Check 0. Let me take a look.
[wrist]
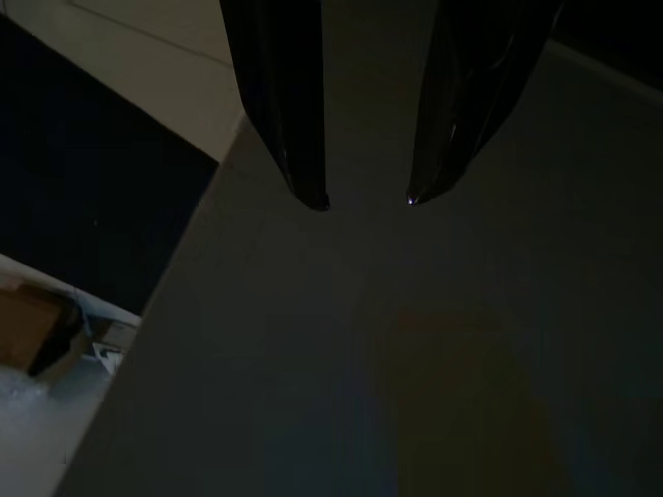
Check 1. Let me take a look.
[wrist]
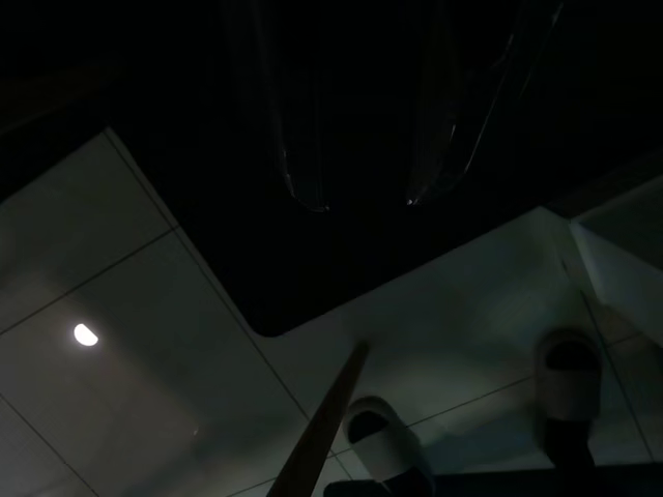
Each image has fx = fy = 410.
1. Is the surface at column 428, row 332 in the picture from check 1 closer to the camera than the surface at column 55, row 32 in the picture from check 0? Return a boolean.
true
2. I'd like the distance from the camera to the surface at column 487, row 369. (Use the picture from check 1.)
71.6 centimeters
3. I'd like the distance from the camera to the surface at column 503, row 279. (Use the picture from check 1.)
65.3 centimeters
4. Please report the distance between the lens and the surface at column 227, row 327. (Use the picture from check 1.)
74.9 centimeters
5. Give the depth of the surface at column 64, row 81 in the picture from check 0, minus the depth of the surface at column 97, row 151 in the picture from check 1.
23.2 centimeters
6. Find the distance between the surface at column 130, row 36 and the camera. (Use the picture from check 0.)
83.1 centimeters
